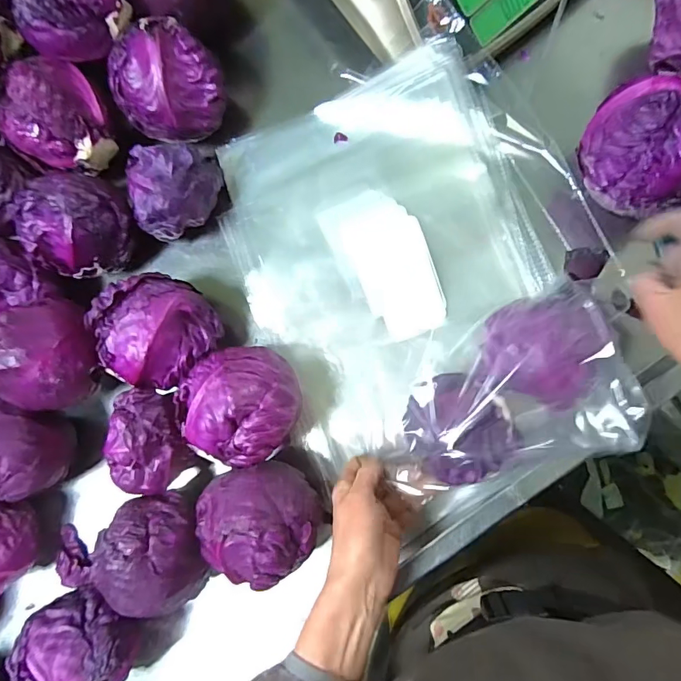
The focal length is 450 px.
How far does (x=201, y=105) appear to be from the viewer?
0.457 m

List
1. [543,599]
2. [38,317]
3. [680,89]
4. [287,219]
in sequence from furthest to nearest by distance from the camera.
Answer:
[287,219] > [38,317] > [680,89] > [543,599]

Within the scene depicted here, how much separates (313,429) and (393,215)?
0.229 metres

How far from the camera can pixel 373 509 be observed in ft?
1.181

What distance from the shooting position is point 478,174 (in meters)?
0.447

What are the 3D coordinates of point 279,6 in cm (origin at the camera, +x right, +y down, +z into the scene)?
(-7.5, -41.2, 56.6)

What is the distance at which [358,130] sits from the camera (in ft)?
1.560

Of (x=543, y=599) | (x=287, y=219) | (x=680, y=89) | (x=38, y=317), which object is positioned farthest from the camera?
(x=287, y=219)

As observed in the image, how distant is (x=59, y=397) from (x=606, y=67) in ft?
2.081

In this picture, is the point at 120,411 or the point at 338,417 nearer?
the point at 120,411

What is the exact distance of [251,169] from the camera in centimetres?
48.9

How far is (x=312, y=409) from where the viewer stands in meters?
0.462

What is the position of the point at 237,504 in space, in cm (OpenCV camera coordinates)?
(-8.4, 13.4, 36.4)

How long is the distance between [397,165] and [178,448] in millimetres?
350

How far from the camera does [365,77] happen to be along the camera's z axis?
0.467 m

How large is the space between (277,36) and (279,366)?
0.440m

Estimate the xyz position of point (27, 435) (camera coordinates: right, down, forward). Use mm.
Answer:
(-292, 90, 422)

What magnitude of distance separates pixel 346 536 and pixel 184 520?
0.503 feet

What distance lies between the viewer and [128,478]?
0.403 m

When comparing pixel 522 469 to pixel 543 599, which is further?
pixel 522 469

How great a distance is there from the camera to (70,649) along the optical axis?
382 millimetres

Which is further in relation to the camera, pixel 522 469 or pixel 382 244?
pixel 382 244

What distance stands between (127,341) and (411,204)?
29.5 cm
